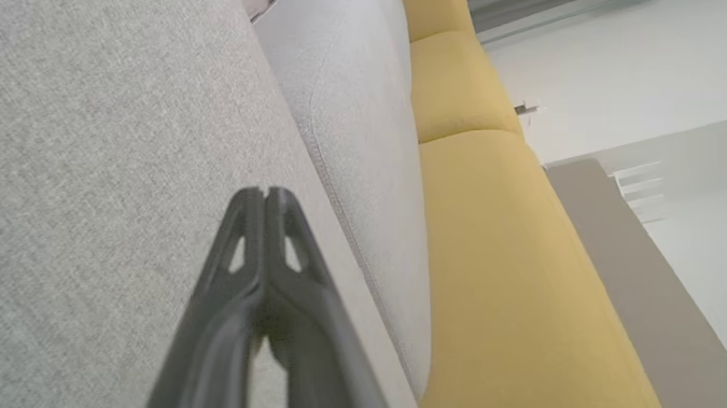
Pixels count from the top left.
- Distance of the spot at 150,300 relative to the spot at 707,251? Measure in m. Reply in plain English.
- About 2.01m, straight-line.
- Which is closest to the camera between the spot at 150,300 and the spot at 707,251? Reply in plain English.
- The spot at 150,300 sits closer.
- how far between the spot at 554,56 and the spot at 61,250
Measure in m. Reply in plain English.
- About 3.02m, straight-line.
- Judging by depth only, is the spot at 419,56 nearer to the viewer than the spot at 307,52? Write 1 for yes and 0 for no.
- 0
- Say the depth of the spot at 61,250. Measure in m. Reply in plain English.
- Its depth is about 0.15m.
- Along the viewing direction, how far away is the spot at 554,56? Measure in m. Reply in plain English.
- 2.87m or so.
